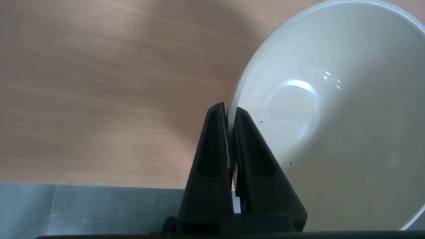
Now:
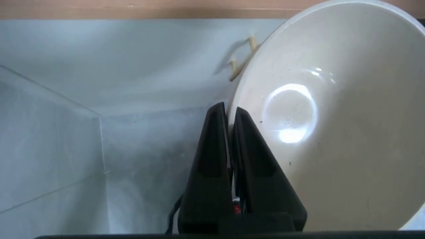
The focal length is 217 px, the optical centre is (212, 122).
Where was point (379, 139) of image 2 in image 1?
out of view
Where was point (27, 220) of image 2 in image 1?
out of view
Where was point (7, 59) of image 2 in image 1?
out of view
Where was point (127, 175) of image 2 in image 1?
[76, 218]
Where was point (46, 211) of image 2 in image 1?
out of view
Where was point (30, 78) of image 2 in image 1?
out of view
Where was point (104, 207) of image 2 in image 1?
out of view
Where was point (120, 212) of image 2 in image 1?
out of view
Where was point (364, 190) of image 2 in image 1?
out of view
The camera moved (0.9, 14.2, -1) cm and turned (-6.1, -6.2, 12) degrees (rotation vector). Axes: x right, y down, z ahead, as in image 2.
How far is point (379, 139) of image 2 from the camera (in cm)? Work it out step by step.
In image 1: out of view, so can't triangulate
Depth by eye: about 17.5 cm
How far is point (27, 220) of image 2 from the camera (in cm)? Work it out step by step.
In image 1: out of view, so can't triangulate
Depth by eye: about 37.7 cm
